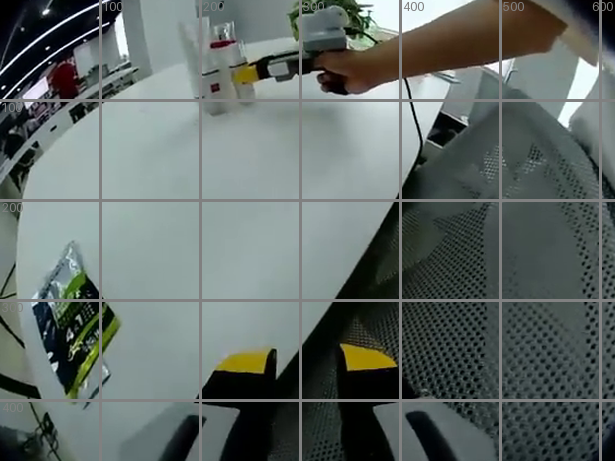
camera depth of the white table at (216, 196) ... 22.1 centimetres.
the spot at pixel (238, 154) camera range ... 26.4 centimetres.
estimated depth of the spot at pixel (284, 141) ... 28.3 centimetres.
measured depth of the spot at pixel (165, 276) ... 16.5 centimetres.
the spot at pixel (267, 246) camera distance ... 18.8 centimetres.
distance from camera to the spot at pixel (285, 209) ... 21.3 centimetres.
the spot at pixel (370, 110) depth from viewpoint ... 36.6 centimetres.
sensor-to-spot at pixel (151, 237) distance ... 18.7 centimetres.
